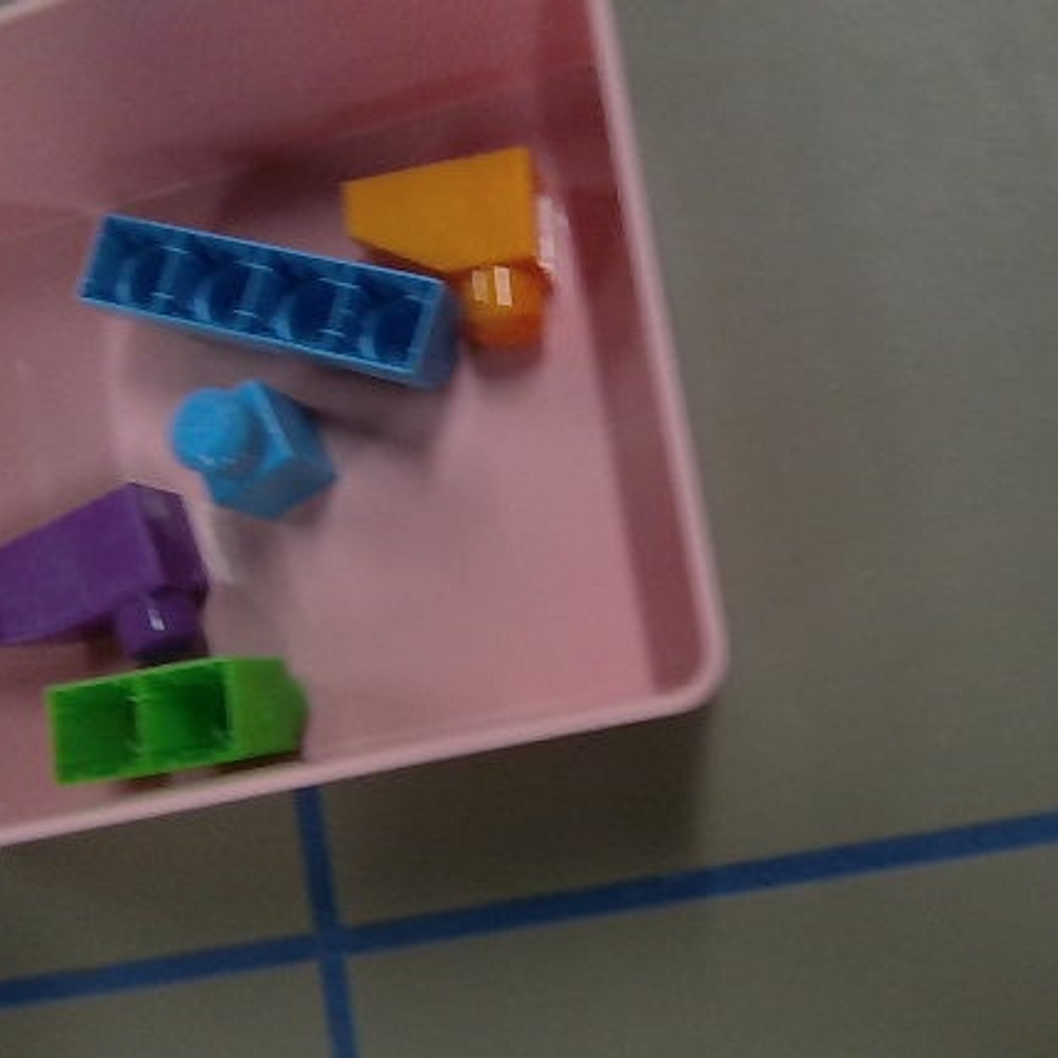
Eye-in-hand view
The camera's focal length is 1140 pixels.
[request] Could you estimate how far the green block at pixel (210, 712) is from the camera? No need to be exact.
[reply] roughly 0.37 m
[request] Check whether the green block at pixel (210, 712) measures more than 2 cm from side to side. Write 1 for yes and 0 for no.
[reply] 1
